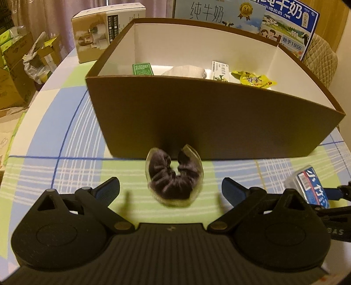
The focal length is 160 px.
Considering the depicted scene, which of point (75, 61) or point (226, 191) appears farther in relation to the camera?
point (75, 61)

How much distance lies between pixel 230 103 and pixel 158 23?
254 millimetres

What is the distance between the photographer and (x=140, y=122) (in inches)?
6.04

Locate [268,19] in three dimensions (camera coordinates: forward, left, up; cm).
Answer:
(35.9, -32.3, 39.6)

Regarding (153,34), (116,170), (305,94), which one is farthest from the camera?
(153,34)

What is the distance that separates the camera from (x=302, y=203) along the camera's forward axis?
0.213 ft

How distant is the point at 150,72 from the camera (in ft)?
0.755

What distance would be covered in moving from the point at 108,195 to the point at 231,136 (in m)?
0.139

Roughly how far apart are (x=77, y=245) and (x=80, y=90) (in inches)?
12.60

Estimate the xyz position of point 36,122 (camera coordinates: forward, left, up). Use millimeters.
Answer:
(229, 251, 32)

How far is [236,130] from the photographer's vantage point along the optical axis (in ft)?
0.540

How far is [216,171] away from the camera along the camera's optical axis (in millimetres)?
209

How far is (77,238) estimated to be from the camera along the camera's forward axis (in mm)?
46

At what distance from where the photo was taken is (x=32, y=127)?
0.727ft

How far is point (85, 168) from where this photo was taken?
19.3 centimetres

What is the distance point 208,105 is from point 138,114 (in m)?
0.063

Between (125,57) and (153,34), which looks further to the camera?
(153,34)

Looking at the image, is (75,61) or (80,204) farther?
(75,61)

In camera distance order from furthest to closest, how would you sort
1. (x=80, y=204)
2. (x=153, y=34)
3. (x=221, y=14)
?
(x=221, y=14)
(x=153, y=34)
(x=80, y=204)

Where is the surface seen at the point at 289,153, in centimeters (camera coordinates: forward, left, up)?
(21.3, -19.1, -2.2)

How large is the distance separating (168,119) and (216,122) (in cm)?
4.7

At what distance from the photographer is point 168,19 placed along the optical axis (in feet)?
0.866

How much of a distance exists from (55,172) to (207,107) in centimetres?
21.1
